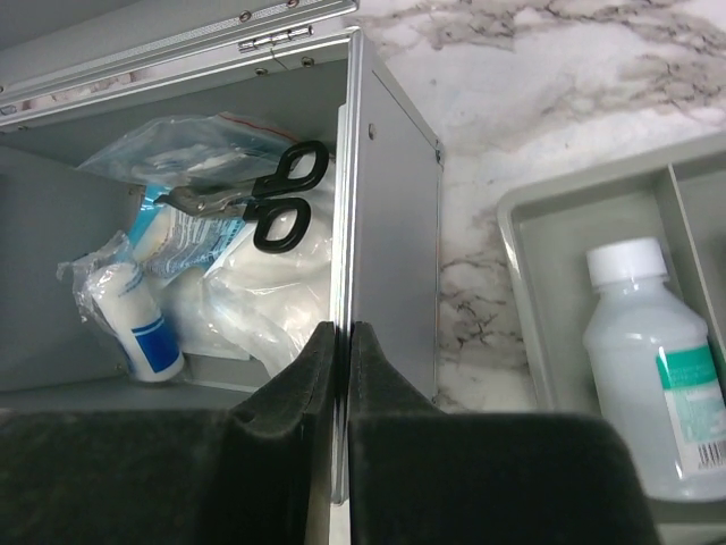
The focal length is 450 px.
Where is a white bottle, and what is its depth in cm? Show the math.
Position in the image: (659, 392)
Edge pixels: (624, 242), (683, 500)
Apparent span = √((683 − 624)² + (500 − 242)²) = 265 px
Actual span ≈ 10.0 cm
Distance from the camera = focal length × actual span / apparent span = 450 × 10.0 / 265 = 17.0 cm
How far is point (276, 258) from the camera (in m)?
0.225
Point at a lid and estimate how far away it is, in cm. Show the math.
Position in the image: (629, 260)
Edge pixels: (622, 241), (629, 279)
Apparent span = √((629 − 622)² + (279 − 241)²) = 39 px
Actual span ≈ 1.6 cm
Distance from the camera = focal length × actual span / apparent span = 450 × 1.6 / 39 = 18.5 cm
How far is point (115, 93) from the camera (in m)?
0.194
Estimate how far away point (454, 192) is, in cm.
25.3
